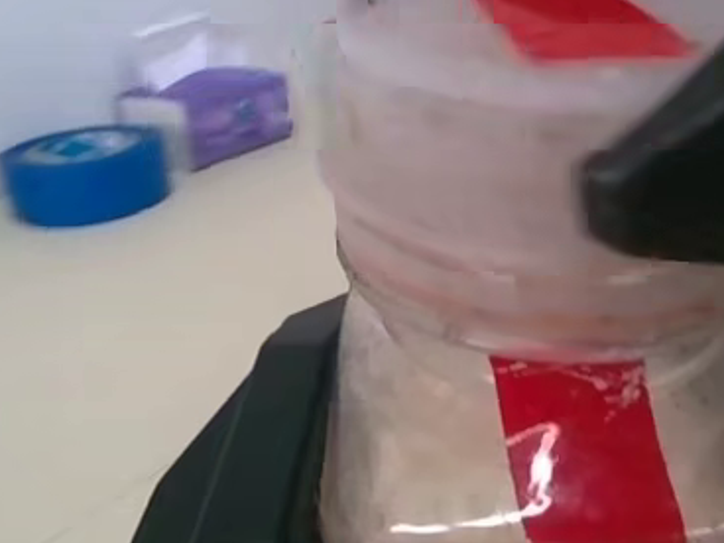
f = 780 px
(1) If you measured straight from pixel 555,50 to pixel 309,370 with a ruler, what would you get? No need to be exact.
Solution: 0.04 m.
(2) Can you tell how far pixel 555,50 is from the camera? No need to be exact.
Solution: 0.06 m.
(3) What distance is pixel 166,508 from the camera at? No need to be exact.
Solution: 0.07 m.
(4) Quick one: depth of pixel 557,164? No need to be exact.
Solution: 0.05 m.
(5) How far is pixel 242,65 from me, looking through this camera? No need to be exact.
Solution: 0.74 m.
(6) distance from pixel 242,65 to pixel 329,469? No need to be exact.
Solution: 0.71 m.
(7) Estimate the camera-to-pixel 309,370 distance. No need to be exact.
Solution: 0.07 m.
